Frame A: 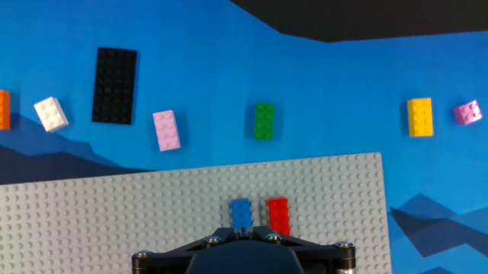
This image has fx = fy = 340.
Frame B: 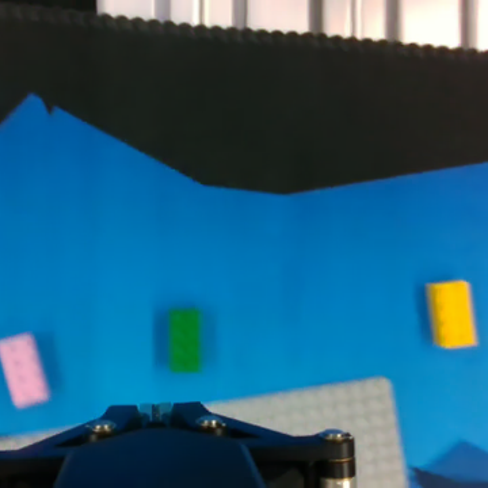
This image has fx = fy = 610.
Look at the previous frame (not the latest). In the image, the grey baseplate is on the left.
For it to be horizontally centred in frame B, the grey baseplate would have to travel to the left.
